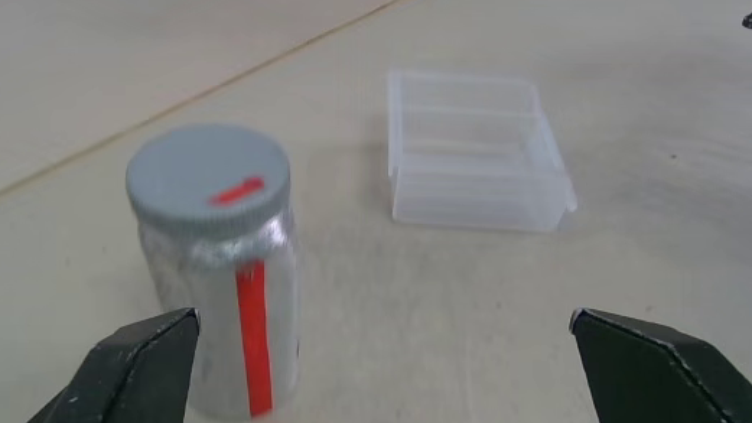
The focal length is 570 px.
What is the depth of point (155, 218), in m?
0.156
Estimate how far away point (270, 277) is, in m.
0.175
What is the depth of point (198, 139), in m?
0.176
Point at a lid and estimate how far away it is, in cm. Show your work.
Position in the image: (204, 181)
Edge pixels: (127, 181), (289, 181)
Span in the image = 289 - 127 = 162 px
Actual span ≈ 4.6 cm
Distance = focal length * actual span / span in the image = 570 * 4.6 / 162 = 16.2 cm
